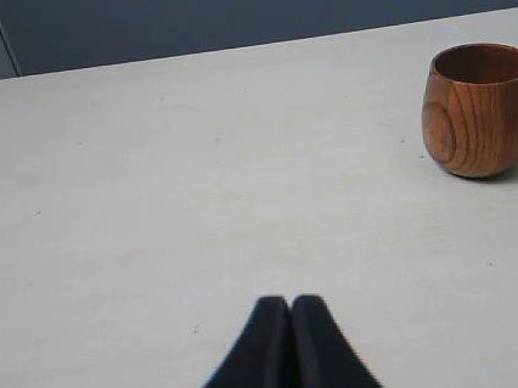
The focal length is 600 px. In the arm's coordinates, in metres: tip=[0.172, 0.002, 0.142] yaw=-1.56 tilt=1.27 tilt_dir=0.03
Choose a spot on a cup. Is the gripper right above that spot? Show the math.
Cup: pixel (479, 111)
Going straight down, the gripper lands: below the image
Error right in the image ≈ 0.126 m
Error up in the image ≈ 0.282 m
Image right, in the arm's axes = (cos(yaw), sin(yaw)) = (cos(-1.56), sin(-1.56)) = (0.011, -1.000)
Image up, in the arm's axes = (-sin(yaw), cos(yaw)) = (1.000, 0.011)
Move = error right * image right + error up * image up = 0.126 * (0.011, -1.000) + 0.282 * (1.000, 0.011) = (0.283, -0.123) m
Target = tip + move = (0.172, 0.002) + (0.283, -0.123) = (0.455, -0.121) m
Distance to move = sqrt(0.283^2 + (-0.123)^2) = 0.309 m
Lined up (within 0.02 m)? 0.309 >= 0.02, so no
